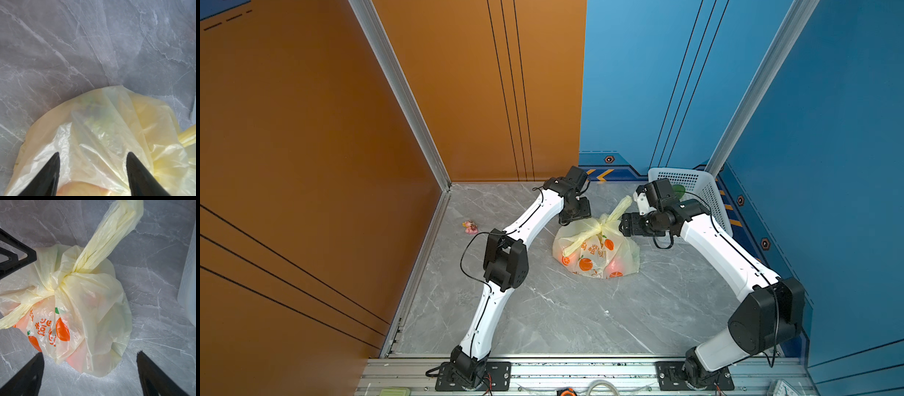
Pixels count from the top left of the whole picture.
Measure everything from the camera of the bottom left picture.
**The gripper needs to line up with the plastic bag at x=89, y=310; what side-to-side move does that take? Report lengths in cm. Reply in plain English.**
It's 0.1 centimeters right.

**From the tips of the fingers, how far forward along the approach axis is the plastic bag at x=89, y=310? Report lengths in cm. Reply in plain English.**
Looks like 7.2 centimeters.

